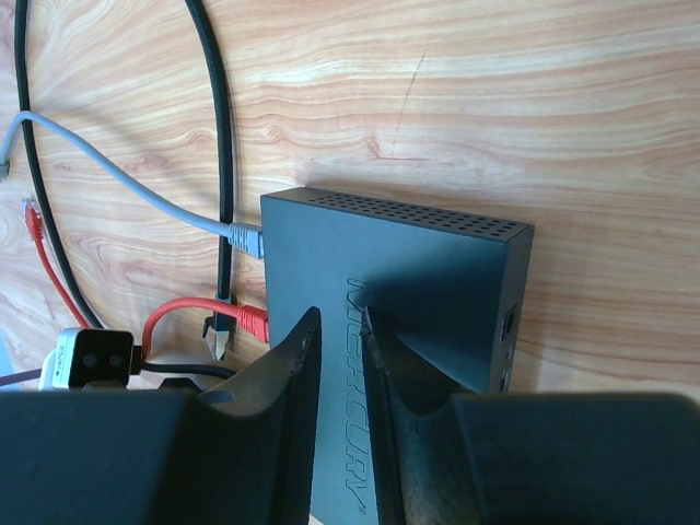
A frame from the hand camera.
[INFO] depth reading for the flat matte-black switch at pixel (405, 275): 136 millimeters
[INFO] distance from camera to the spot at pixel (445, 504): 43 millimeters
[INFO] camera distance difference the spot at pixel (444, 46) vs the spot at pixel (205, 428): 97 millimeters
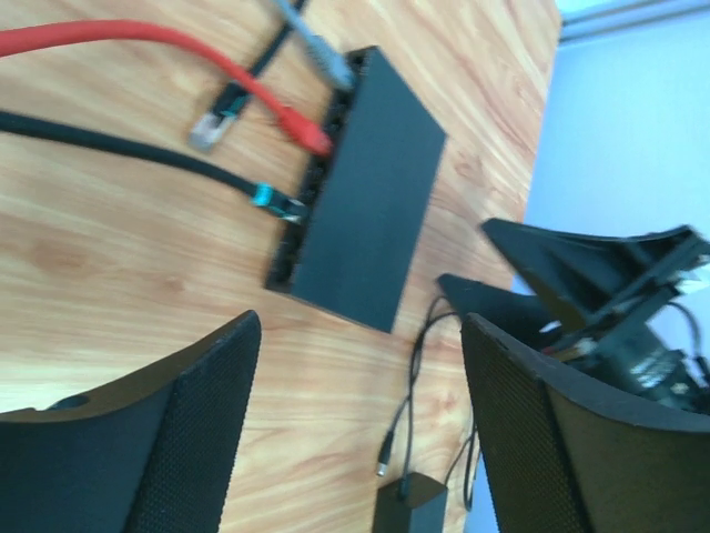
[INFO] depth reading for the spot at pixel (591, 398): 81 millimeters
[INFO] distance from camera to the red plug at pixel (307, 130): 237 millimeters
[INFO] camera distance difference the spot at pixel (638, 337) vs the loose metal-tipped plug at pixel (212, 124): 57 millimeters
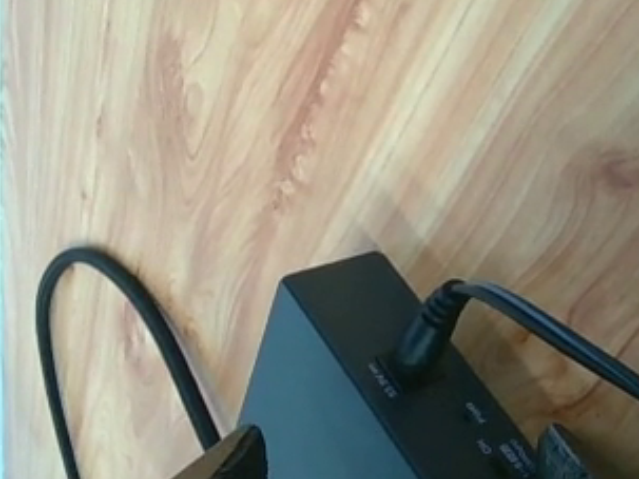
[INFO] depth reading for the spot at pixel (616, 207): 122 millimeters
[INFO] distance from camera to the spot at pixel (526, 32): 131 millimeters
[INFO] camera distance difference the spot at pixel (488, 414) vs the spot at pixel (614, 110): 32 millimeters
